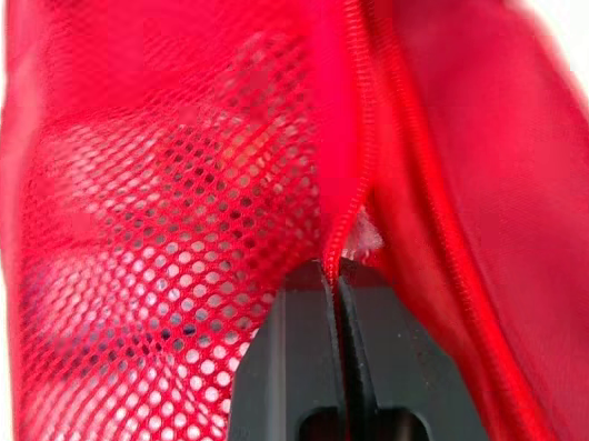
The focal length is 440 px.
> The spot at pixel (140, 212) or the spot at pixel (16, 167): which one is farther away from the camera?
spot at pixel (16, 167)
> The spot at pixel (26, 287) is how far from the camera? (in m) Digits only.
0.123
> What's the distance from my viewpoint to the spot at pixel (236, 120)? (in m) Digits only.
0.115
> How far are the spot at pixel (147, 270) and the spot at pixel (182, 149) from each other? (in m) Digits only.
0.034
